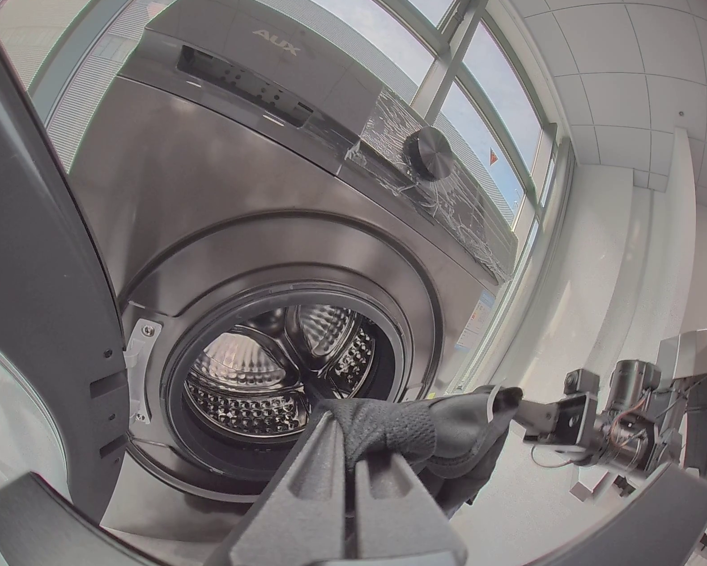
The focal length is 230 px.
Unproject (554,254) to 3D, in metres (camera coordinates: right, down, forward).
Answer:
(1.906, -0.277, 1.789)

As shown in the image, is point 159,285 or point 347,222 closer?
point 159,285

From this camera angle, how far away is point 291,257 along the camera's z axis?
214 mm

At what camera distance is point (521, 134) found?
143.7cm

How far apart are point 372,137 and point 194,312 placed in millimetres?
230

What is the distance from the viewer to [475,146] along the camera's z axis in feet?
4.22

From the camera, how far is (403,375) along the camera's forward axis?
1.107ft

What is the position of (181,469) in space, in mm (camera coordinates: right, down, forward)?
(-234, 258, 212)

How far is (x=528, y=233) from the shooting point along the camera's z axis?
6.106 feet

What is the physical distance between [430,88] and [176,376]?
1.50 meters

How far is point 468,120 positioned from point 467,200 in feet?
4.47

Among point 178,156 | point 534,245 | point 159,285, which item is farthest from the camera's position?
point 534,245

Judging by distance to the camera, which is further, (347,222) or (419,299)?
(419,299)

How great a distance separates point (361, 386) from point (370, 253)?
0.27 metres

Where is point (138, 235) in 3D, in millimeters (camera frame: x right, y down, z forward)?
(-171, -39, 140)

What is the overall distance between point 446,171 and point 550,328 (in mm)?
2294

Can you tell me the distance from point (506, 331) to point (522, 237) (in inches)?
34.06

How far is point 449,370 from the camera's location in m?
0.40

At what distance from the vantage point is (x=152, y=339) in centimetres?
16.7

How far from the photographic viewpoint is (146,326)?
16.3cm

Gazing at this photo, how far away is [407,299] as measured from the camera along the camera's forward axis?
0.989 ft

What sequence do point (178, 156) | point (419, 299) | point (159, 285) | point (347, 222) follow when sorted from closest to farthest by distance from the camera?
point (178, 156) → point (159, 285) → point (347, 222) → point (419, 299)

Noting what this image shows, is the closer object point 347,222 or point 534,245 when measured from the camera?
point 347,222
